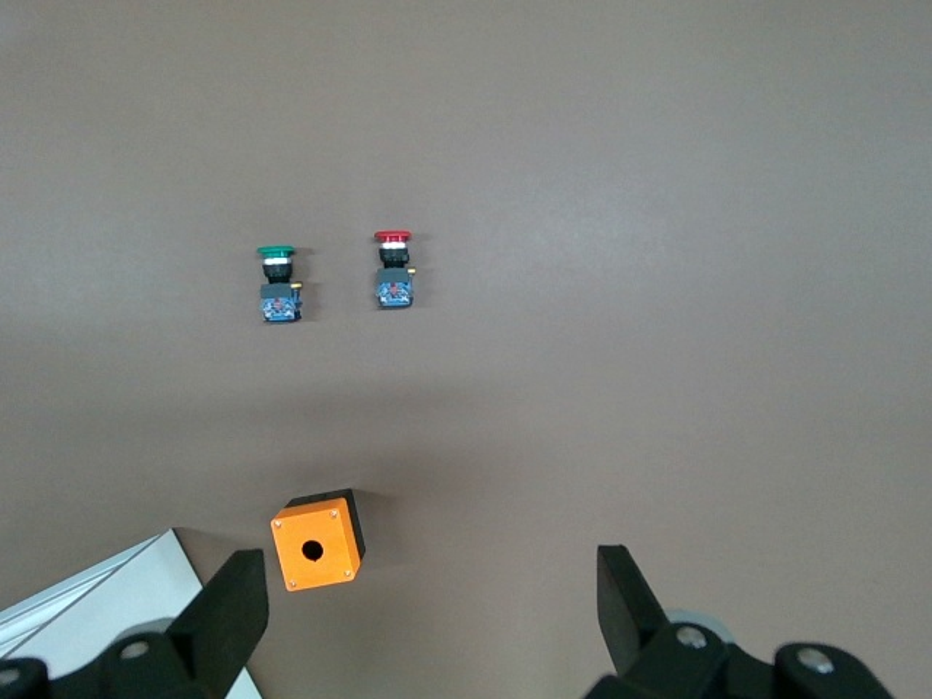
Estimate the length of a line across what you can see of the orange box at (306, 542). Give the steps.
Physical size ≈ 8.5 cm
Edge pixels: (277, 549), (359, 532)
Size in pixels = √((359 - 277)² + (549 - 532)²) = 84 px
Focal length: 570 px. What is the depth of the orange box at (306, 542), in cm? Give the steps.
Depth = focal length · physical size / size in pixels = 570 · 8.5 / 84 = 57.7 cm
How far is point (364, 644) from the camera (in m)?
0.65
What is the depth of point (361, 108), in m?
0.59
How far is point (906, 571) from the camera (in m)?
0.63
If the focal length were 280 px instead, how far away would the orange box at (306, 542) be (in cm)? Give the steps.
Depth = focal length · physical size / size in pixels = 280 · 8.5 / 84 = 28.3 cm
